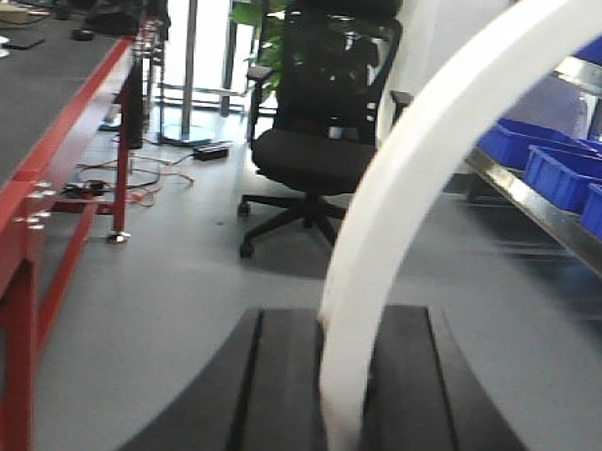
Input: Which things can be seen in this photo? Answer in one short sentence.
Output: An office chair, a red-framed table, blue bins, cables, a plant and a curved white object are in view.
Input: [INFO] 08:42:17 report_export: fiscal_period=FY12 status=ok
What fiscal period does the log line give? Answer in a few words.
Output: The fiscal period is FY12.
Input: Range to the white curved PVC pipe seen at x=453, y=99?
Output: 0.08 metres
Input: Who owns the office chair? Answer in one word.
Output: Unknown
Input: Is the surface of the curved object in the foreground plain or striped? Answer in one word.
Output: Plain
